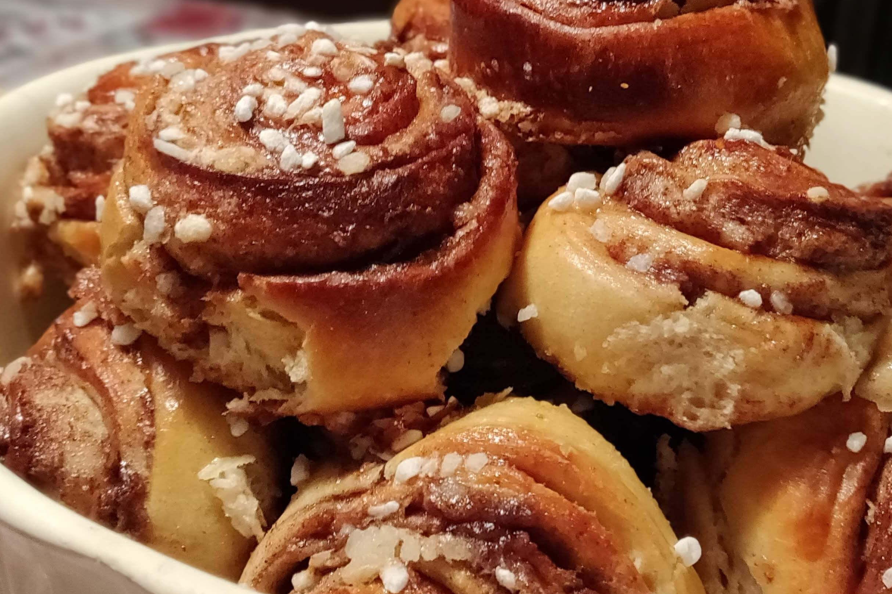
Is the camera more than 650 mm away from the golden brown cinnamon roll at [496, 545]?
No.
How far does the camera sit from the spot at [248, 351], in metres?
Roughly 0.296 m.
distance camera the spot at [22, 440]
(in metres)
Roughly 0.309 m.
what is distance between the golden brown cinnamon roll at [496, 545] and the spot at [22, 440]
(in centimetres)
Roughly 9.9 cm.
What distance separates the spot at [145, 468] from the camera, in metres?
Roughly 0.303 m.
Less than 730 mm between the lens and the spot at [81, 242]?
Yes.
